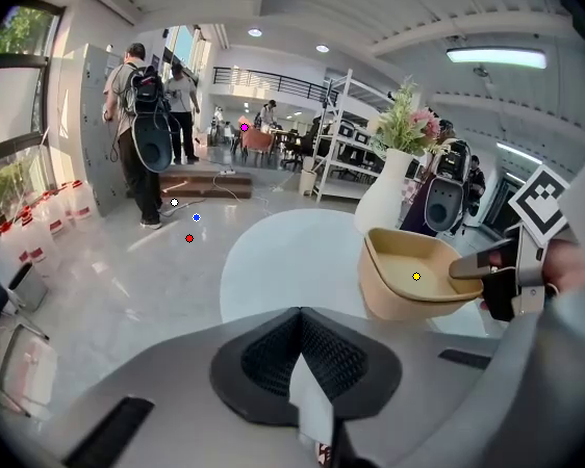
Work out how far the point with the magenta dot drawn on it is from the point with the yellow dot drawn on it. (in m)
3.38 meters
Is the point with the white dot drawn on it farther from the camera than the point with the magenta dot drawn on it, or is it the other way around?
The point with the magenta dot drawn on it
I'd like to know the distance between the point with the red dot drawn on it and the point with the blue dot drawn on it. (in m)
0.36 meters
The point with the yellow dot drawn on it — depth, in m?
0.20 meters
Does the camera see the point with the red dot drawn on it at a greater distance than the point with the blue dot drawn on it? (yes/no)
No
